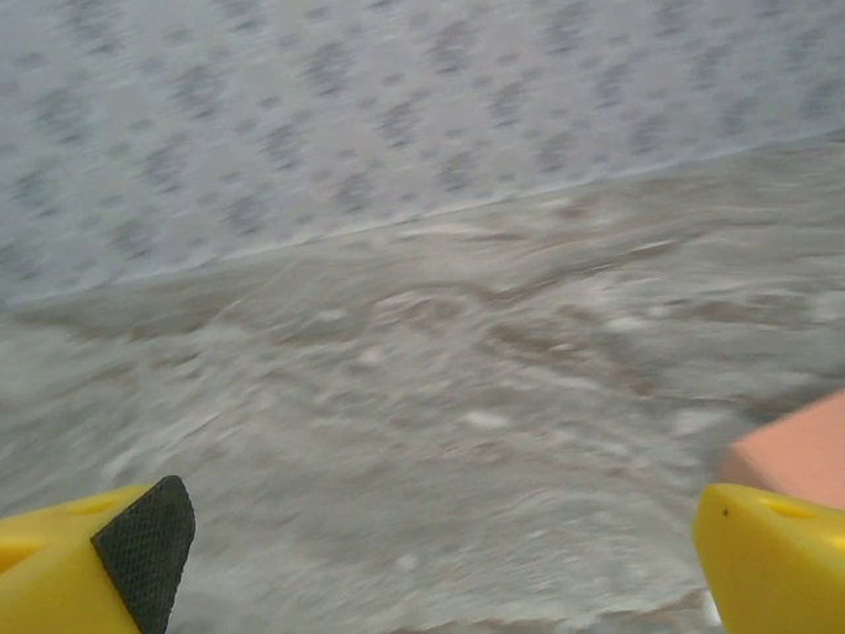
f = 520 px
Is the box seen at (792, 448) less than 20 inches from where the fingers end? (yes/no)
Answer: yes
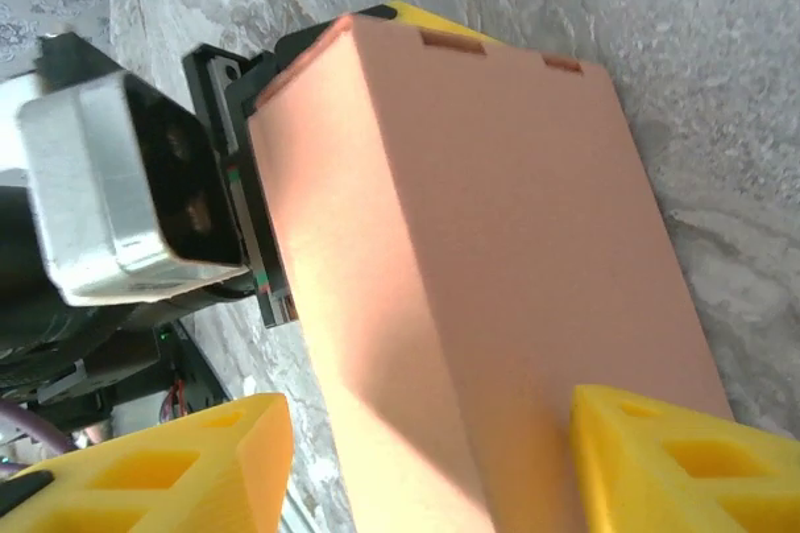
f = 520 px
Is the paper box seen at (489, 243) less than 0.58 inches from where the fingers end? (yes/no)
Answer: no
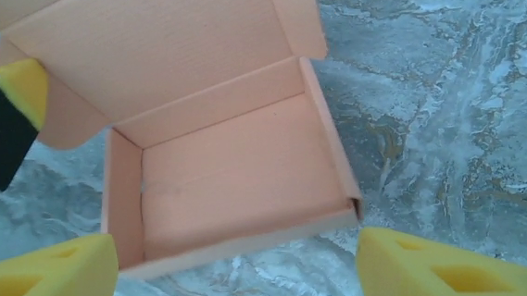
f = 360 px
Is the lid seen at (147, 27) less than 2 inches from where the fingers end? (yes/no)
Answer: no
